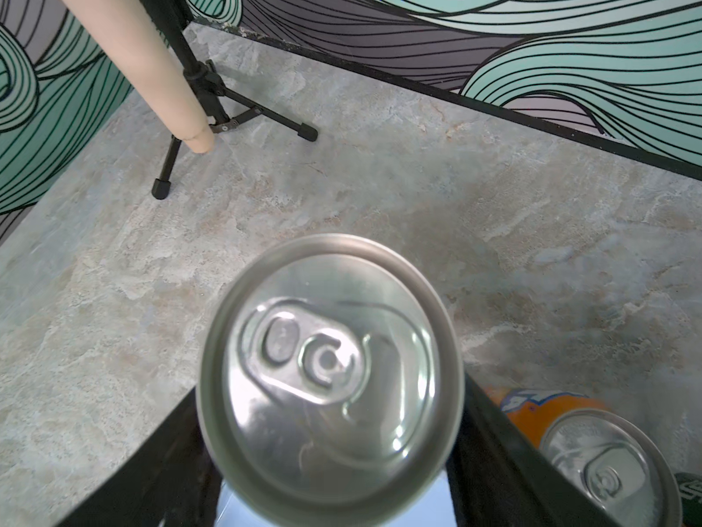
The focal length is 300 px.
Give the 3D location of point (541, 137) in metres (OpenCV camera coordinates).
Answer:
(0.214, -0.133, 0.351)

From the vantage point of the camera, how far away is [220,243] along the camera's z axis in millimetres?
309

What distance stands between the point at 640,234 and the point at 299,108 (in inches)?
15.20

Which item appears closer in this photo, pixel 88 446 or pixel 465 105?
pixel 88 446

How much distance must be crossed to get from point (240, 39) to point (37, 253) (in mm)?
374

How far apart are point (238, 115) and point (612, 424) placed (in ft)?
1.400

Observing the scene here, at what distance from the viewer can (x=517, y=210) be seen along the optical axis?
0.315 meters

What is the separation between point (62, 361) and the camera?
0.264 m

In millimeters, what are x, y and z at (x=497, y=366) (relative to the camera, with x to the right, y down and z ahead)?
(119, 79, 254)

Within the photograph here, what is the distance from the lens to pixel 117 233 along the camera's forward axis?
31.8 cm

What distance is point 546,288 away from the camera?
0.918ft

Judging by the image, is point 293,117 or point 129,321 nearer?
point 129,321

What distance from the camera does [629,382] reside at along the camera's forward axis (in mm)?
248

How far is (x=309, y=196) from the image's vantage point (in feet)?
1.074

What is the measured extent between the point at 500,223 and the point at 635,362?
146mm

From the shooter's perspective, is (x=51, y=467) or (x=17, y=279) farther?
(x=17, y=279)

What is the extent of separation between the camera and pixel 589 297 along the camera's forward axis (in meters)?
0.276
